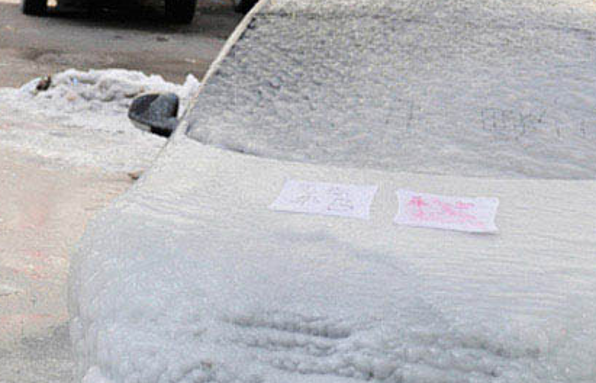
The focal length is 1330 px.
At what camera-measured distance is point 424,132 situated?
14.2 feet

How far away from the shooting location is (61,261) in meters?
5.64

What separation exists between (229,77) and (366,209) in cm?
101

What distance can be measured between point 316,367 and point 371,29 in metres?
1.91

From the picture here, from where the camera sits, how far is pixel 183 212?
3741 mm

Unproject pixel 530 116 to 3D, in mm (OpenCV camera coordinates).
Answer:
(760, -244, 4421)

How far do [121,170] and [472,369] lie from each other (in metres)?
4.60

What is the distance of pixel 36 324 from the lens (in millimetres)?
4812

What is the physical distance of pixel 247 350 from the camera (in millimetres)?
3241

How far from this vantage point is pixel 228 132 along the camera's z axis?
14.4ft

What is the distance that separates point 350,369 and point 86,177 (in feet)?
14.2

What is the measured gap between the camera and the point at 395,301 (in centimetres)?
330

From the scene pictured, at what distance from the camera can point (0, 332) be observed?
4.68 meters

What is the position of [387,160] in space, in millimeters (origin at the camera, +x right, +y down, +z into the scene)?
(281, -97, 4197)

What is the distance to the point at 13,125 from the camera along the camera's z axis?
8.47 m

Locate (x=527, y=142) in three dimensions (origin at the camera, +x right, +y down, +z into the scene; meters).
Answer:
(0.73, -0.15, 4.31)
